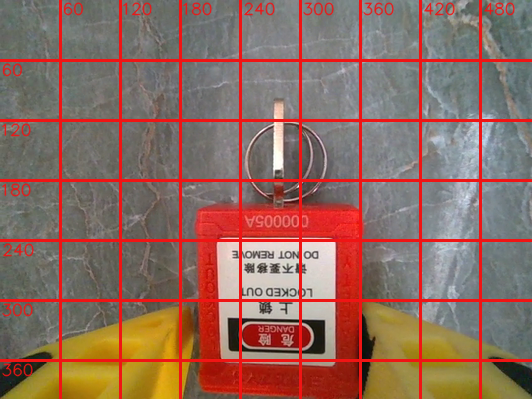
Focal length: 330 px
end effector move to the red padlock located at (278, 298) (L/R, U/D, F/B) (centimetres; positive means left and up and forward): (-0.3, 1.9, -1.1)
